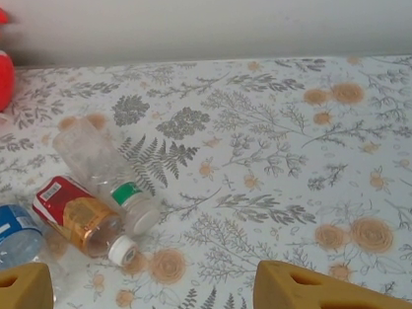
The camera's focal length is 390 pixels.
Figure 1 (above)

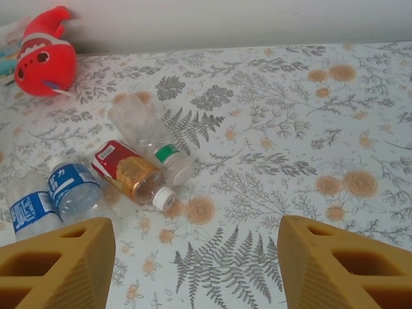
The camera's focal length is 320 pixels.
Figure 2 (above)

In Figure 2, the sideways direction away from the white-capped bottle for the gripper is right.
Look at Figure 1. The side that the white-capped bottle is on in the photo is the left.
